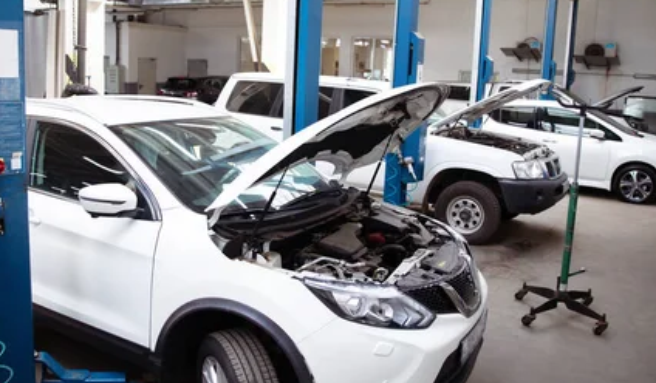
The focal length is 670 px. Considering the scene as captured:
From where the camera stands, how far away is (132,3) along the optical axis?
19.7 m

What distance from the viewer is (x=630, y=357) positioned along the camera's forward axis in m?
4.32

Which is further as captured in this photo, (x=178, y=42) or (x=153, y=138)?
(x=178, y=42)

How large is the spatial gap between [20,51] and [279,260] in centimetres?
131

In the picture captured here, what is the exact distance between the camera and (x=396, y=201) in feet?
19.7

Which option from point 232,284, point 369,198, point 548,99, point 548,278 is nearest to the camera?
point 232,284

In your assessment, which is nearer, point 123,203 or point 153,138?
point 123,203

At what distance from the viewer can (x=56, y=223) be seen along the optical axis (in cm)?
320

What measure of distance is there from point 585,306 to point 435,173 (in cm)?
236

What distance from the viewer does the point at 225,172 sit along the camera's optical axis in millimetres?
3335

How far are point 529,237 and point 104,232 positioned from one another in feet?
17.7

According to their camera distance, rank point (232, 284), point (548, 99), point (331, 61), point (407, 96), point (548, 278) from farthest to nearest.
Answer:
point (331, 61) > point (548, 99) > point (548, 278) > point (407, 96) > point (232, 284)

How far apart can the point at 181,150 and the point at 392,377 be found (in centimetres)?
159

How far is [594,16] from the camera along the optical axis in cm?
1546

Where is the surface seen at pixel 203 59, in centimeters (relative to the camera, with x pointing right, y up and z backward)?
(-397, 421, -2143)

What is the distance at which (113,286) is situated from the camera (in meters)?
3.00

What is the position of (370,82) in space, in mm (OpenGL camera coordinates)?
(452, 1166, -7270)

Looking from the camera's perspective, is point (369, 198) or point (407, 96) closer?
point (407, 96)

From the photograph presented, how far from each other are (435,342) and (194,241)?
105 centimetres

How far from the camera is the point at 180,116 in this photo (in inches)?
146

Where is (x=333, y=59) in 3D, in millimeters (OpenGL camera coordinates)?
(151, 3887, -19945)

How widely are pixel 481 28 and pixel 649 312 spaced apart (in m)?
3.72

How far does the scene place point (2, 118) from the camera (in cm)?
255
